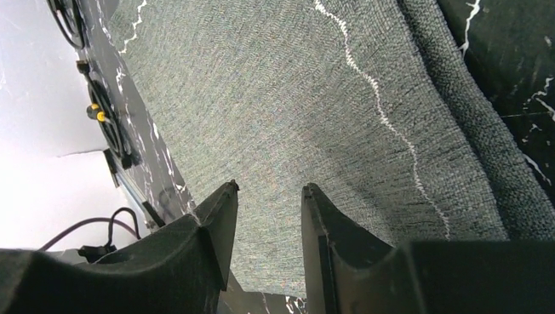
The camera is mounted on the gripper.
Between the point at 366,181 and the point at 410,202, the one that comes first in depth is the point at 410,202.
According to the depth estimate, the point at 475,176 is 97 mm from the camera.
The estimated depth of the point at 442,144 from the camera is 103 mm.
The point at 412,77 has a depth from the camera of 106 mm.
